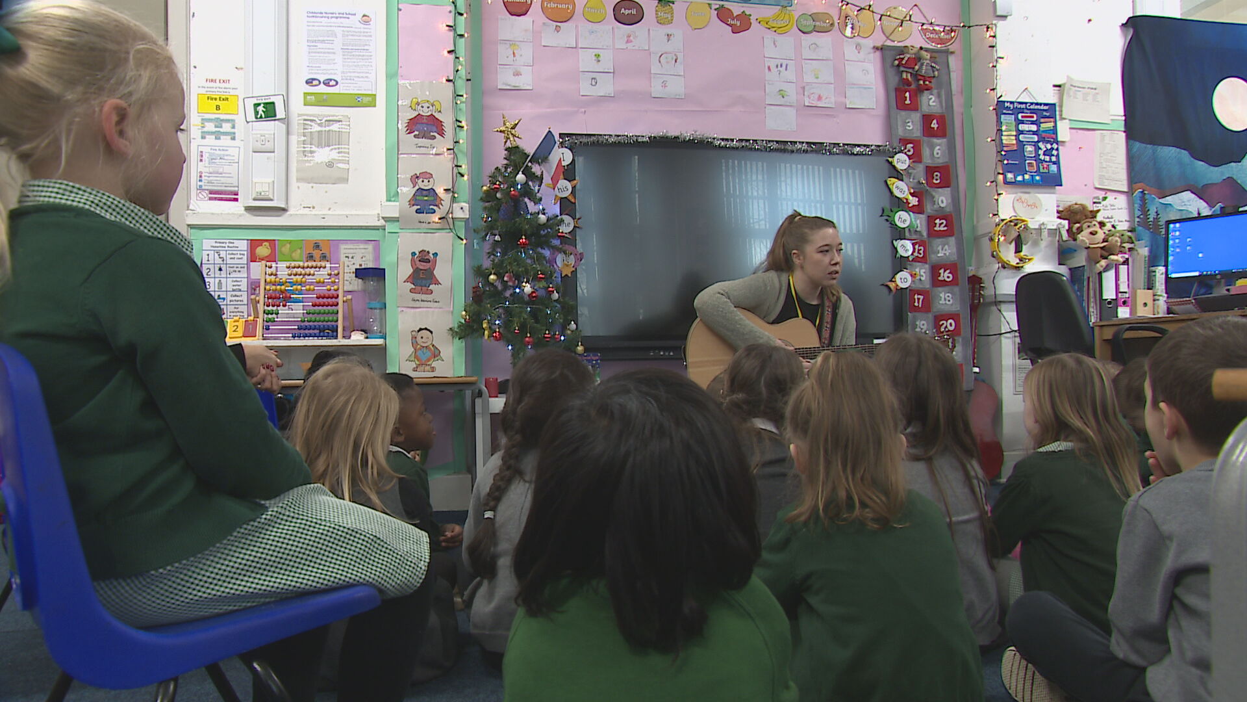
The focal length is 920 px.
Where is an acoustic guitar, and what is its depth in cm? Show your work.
Location: (722, 352)
Edge pixels: (685, 352), (877, 345)
Size in the image = √((877 - 685)² + (352 - 345)²) = 192 px
True size ≈ 69.0 cm
Depth = focal length × true size / size in the image = 920 × 69.0 / 192 = 330.6 cm
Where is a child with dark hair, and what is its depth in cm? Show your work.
Location: (642, 558)
Edge pixels: (630, 372), (653, 697)
Size in the image = √((653 - 630)² + (697 - 372)²) = 326 px
True size ≈ 43.7 cm
Depth = focal length × true size / size in the image = 920 × 43.7 / 326 = 123.3 cm
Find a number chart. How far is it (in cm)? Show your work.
Location: (931, 201)
Edge pixels: (898, 47), (968, 389)
Size in the image = √((968 - 898)² + (389 - 47)²) = 349 px
True size ≈ 158.2 cm
Depth = focal length × true size / size in the image = 920 × 158.2 / 349 = 417.0 cm
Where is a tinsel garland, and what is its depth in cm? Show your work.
Location: (731, 143)
Edge pixels: (559, 138), (898, 150)
Size in the image = √((898 - 559)² + (150 - 138)²) = 339 px
True size ≈ 145.8 cm
Depth = focal length × true size / size in the image = 920 × 145.8 / 339 = 395.7 cm
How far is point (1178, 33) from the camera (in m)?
4.381
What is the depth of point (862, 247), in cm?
404.4
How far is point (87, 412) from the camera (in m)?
1.281
